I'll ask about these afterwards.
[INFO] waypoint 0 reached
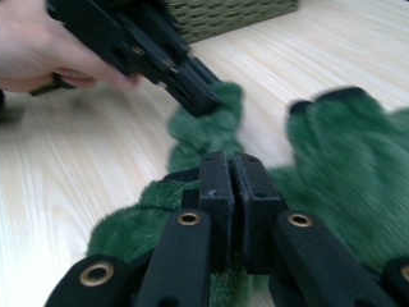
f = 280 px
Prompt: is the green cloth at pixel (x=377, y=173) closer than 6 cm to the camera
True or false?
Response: False

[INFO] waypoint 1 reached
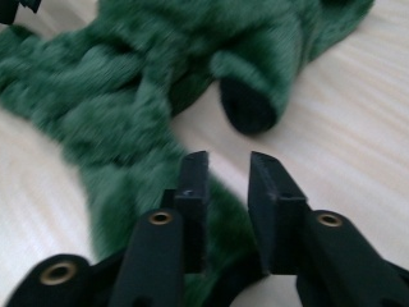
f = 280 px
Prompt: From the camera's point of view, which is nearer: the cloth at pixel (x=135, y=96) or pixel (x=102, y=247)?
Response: pixel (x=102, y=247)

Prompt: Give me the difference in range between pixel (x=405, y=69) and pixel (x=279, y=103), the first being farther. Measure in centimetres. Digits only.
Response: 5.8

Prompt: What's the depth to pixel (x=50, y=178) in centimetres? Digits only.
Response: 16.0

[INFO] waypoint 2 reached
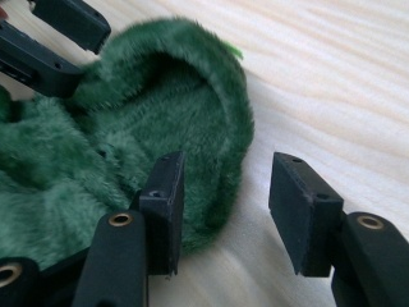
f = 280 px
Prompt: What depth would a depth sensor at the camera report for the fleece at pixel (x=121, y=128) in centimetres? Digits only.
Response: 15.4

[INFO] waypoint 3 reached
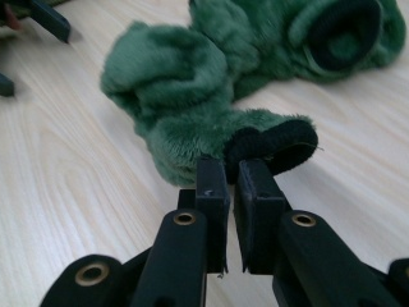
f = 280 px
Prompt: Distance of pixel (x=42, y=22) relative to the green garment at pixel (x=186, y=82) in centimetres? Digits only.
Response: 19.7

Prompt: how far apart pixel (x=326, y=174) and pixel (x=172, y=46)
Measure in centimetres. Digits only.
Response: 12.2

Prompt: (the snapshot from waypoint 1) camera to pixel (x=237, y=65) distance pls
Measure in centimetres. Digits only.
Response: 14.6

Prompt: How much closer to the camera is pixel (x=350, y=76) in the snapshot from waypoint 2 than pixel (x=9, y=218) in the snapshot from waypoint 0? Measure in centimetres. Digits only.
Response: 4.6

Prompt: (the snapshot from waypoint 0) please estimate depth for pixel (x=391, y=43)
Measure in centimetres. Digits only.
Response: 34.0

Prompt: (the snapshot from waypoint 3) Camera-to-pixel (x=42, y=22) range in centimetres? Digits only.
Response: 27.0

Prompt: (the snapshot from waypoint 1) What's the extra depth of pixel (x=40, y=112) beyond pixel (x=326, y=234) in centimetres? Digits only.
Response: 10.1

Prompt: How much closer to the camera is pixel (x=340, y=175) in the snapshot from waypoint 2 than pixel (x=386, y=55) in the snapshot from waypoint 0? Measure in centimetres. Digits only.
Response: 19.1

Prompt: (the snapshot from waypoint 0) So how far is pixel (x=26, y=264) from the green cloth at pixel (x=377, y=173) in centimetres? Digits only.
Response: 21.9

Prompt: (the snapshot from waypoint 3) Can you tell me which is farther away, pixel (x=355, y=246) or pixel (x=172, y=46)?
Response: pixel (x=172, y=46)

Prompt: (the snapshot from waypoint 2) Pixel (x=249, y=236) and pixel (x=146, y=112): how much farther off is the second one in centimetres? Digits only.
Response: 3.2

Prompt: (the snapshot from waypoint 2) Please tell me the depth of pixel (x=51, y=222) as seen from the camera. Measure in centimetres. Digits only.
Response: 10.9

